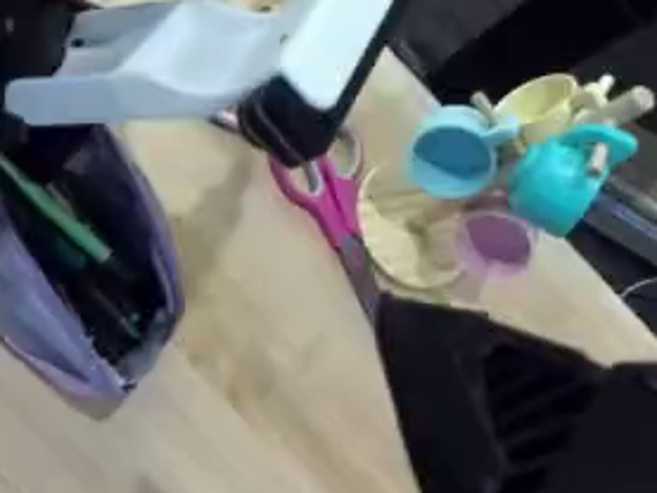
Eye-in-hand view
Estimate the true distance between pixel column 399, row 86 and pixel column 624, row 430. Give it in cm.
59.4cm
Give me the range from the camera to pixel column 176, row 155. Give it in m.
0.584m
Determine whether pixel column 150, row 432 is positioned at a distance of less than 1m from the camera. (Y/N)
Y
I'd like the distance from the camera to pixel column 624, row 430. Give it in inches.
5.3in
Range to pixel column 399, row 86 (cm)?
70.9cm
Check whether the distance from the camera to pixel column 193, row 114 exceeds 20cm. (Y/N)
Y
